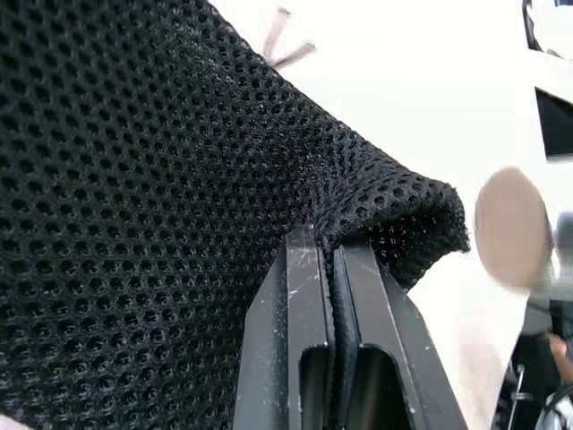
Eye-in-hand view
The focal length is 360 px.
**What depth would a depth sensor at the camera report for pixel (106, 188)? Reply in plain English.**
0.085 m, roughly.

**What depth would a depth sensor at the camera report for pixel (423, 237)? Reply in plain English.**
0.089 m, roughly.

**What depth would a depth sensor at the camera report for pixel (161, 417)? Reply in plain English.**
0.079 m, roughly.

